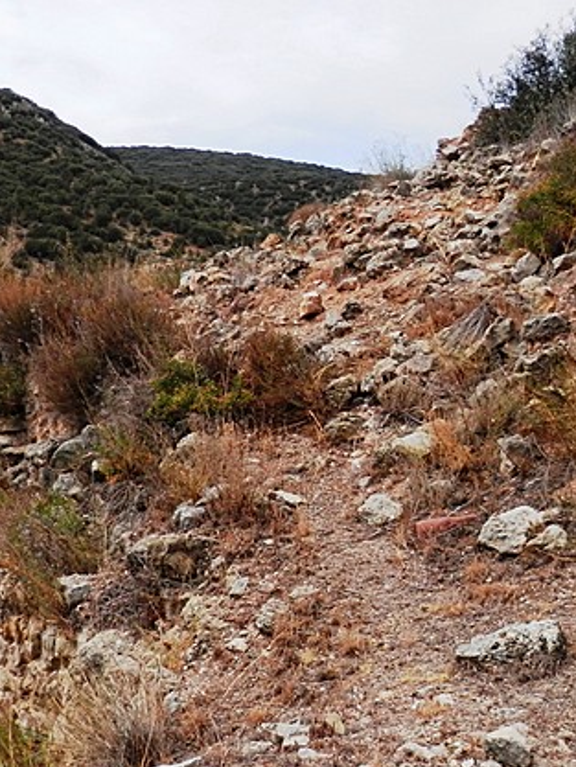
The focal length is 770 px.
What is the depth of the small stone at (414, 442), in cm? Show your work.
Opposite edges: (393, 453), (432, 433)
Actual size ≈ 28.9 cm
Apparent size = sqrt((432 - 393)^2 + (453 - 433)^2) = 44 px
Distance from the camera = focal length * actual size / apparent size = 770 * 28.9 / 44 = 505.8 cm
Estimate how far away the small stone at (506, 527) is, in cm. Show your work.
Opposite edges: (482, 525), (543, 525)
Actual size ≈ 32.3 cm
Apparent size = 543 - 482 = 61 px
Distance from the camera = focal length * actual size / apparent size = 770 * 32.3 / 61 = 407.7 cm
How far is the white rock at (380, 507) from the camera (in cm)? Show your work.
Opposite edges: (357, 510), (403, 510)
Actual size ≈ 27.9 cm
Apparent size = 403 - 357 = 46 px
Distance from the camera = focal length * actual size / apparent size = 770 * 27.9 / 46 = 467.0 cm
